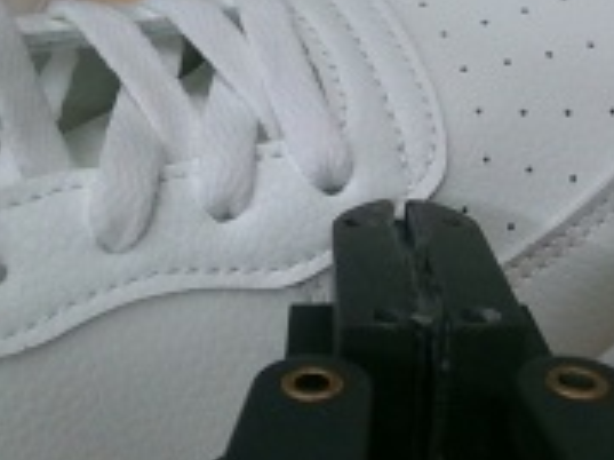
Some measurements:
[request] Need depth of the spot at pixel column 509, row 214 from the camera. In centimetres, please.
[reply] 11.6
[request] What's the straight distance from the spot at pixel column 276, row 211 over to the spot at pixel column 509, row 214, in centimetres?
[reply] 3.7
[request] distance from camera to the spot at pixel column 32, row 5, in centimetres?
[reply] 24.0
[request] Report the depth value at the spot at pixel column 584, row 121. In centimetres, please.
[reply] 12.4
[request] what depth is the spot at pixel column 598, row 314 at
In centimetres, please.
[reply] 11.3
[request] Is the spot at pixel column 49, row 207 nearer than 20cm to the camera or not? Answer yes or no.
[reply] yes
